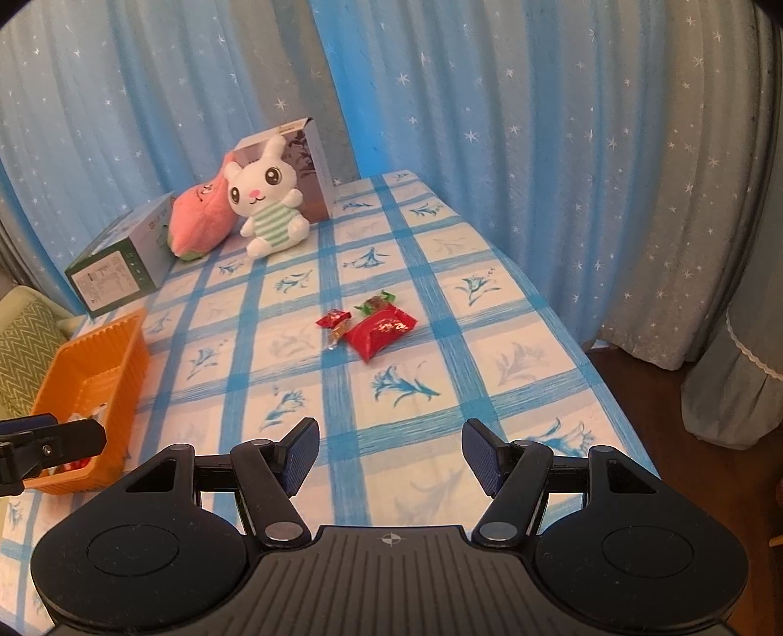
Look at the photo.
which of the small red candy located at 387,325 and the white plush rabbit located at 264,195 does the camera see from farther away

white plush rabbit

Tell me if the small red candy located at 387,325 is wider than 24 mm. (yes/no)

yes

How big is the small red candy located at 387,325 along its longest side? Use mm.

64

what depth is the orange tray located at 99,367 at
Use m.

0.444

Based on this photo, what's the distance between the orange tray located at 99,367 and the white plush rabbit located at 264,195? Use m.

0.387

